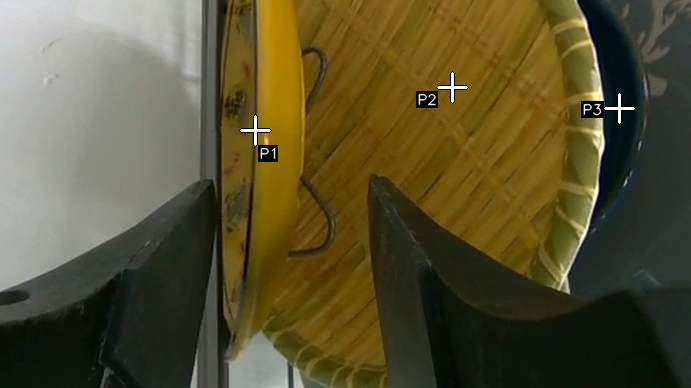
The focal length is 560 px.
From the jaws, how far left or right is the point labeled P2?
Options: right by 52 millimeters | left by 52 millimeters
right by 52 millimeters
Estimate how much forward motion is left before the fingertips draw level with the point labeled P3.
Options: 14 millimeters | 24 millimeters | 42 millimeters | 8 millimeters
42 millimeters
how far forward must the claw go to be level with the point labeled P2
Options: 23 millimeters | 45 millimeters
45 millimeters
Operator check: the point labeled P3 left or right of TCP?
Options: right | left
right
